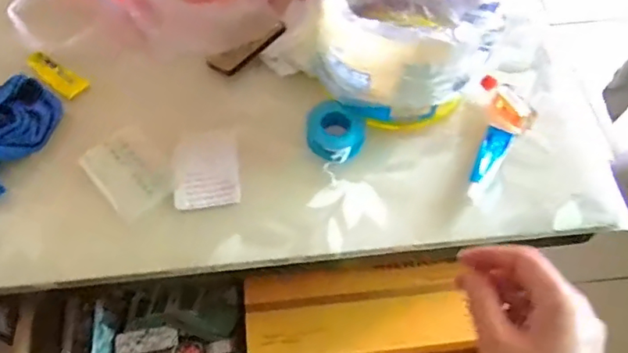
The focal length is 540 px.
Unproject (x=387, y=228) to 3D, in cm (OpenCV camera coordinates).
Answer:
(6.0, 4.3, 45.0)

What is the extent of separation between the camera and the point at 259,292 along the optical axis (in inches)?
22.73

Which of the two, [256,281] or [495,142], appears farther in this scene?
[256,281]

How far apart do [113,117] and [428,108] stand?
0.286 metres

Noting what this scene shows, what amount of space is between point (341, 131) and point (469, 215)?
0.131 metres

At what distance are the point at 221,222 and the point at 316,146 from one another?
0.107m

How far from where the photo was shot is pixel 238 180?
473mm

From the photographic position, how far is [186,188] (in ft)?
1.526

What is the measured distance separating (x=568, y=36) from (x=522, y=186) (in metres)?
0.955

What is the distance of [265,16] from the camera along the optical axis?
553 millimetres

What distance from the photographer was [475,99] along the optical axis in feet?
1.683

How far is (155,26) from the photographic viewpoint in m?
0.525

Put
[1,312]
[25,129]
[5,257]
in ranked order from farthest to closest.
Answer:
1. [1,312]
2. [25,129]
3. [5,257]

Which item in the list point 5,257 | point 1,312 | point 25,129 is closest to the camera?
point 5,257

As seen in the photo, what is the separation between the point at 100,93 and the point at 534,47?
42.7 cm

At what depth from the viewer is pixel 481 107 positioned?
0.508m

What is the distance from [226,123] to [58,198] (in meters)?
0.156

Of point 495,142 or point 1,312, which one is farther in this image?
point 1,312

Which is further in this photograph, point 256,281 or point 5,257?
point 256,281

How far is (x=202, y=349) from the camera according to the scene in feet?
1.957

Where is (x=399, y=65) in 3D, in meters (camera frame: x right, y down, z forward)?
(0.066, -0.086, 0.423)

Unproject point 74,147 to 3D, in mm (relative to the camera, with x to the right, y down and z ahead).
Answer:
(-211, -26, 480)

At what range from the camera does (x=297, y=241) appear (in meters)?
0.444
